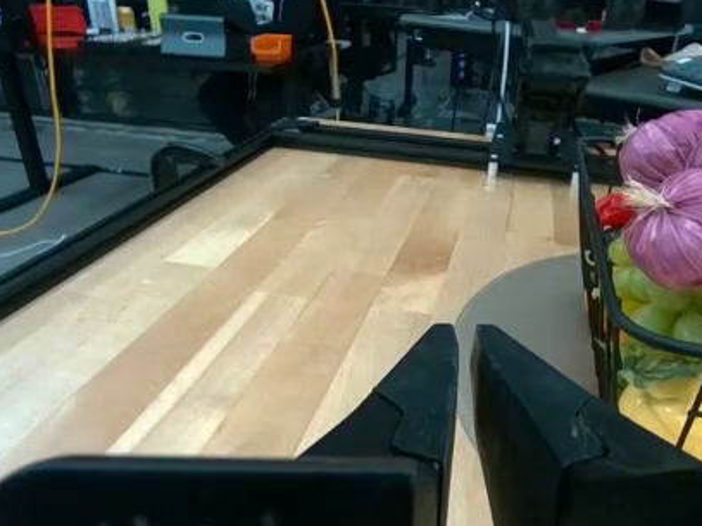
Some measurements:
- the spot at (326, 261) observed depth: 535 mm
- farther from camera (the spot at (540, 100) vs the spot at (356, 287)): the spot at (540, 100)
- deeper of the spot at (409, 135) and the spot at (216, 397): the spot at (409, 135)
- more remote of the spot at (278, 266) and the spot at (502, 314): the spot at (278, 266)
